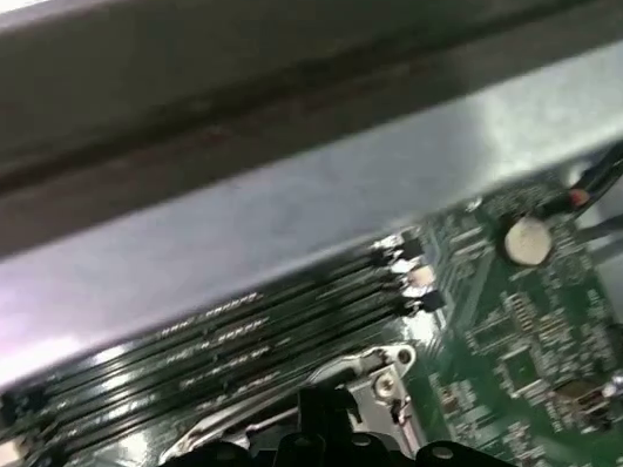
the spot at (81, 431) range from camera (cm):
16
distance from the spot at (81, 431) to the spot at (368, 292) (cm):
11
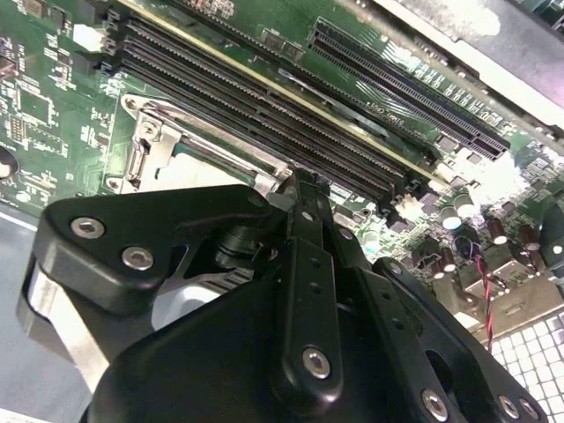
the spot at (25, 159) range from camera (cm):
20
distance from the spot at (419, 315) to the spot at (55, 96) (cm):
18
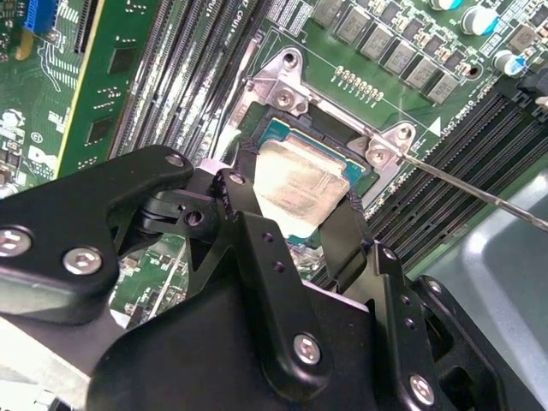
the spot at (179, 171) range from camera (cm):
10
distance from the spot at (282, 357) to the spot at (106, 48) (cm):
10
